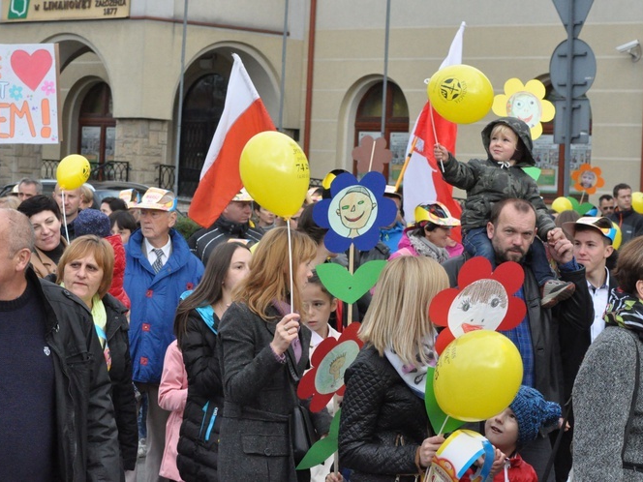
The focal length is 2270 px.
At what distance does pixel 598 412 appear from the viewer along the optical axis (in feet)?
24.1

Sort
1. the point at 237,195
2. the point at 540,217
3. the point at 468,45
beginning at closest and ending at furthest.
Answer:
the point at 540,217 < the point at 237,195 < the point at 468,45

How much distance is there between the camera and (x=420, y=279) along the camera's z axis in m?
8.85

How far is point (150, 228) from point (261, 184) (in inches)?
199

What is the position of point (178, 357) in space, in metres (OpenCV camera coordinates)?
(-0.78, 0.64, 12.41)

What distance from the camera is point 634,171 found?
134 ft

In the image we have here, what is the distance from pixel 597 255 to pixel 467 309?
5.33m

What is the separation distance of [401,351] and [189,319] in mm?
3029

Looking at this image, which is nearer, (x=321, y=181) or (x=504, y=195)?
(x=504, y=195)

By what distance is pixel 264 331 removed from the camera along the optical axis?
390 inches

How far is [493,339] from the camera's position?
27.0ft

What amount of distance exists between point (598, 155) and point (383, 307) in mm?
32877

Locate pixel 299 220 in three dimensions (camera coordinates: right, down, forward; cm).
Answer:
(-14, -14, 1481)

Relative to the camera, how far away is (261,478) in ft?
31.9

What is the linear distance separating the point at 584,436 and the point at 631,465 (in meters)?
0.18

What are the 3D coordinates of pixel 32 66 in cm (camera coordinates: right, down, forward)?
(-250, -151, 1956)

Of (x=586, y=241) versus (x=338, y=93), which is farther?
(x=338, y=93)

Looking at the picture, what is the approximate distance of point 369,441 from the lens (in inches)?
341

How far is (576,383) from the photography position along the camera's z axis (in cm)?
749

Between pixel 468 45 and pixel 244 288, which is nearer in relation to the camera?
pixel 244 288

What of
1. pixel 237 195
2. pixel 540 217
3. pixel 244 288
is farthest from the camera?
pixel 237 195

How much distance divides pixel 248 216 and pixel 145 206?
10.5ft

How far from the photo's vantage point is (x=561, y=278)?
11.6 meters
